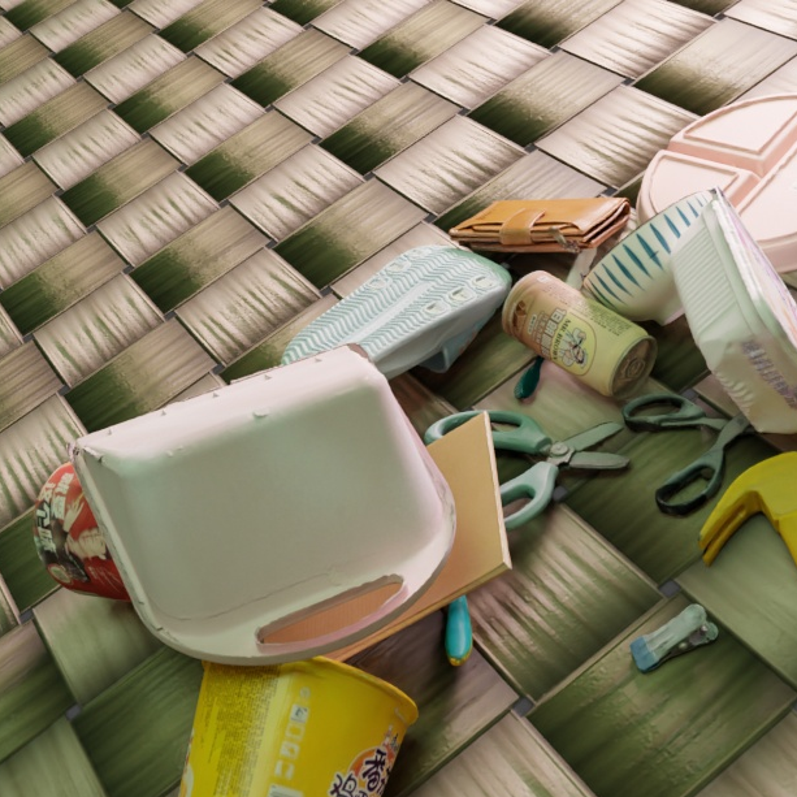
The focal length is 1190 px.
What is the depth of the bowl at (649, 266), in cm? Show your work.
Opposite edges: (699, 191), (663, 324)
True span across the view ≈ 10.8 cm
Span in pixels = √((699 - 663)² + (324 - 191)²) = 138 px
Depth = focal length · true span / span in pixels = 1190 · 10.8 / 138 = 93.1 cm
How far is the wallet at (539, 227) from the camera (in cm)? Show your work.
Opposite edges: (449, 230), (625, 223)
True span across the view ≈ 15.4 cm
Span in pixels = √((625 - 449)² + (230 - 223)²) = 176 px
Depth = focal length · true span / span in pixels = 1190 · 15.4 / 176 = 104.1 cm
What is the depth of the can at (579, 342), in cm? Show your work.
Opposite edges: (509, 291), (647, 377)
True span across the view ≈ 12.6 cm
Span in pixels = √((647 - 509)² + (377 - 291)²) = 163 px
Depth = focal length · true span / span in pixels = 1190 · 12.6 / 163 = 92.0 cm
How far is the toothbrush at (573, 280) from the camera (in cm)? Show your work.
Opposite edges: (589, 248), (519, 400)
True span across the view ≈ 14.0 cm
Span in pixels = √((589 - 519)² + (400 - 248)²) = 167 px
Depth = focal length · true span / span in pixels = 1190 · 14.0 / 167 = 99.8 cm
